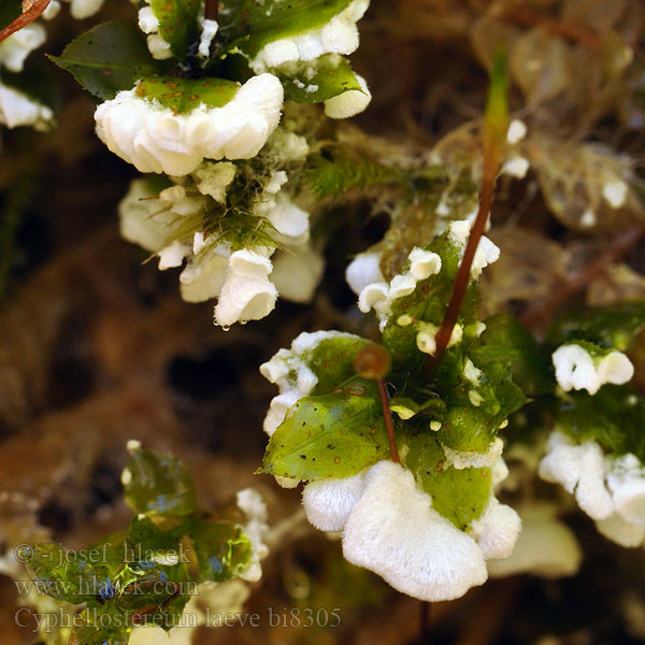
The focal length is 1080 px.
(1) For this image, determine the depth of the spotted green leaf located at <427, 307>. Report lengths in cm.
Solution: About 4.4cm from the camera.
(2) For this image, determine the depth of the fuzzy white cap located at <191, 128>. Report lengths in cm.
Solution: About 4.0cm from the camera.
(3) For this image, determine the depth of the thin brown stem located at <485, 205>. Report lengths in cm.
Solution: About 3.9cm from the camera.
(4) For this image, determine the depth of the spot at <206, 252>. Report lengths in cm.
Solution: About 4.5cm from the camera.
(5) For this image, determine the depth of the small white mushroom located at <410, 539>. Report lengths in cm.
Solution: About 4.2cm from the camera.
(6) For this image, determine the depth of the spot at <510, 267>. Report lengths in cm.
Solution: About 5.7cm from the camera.
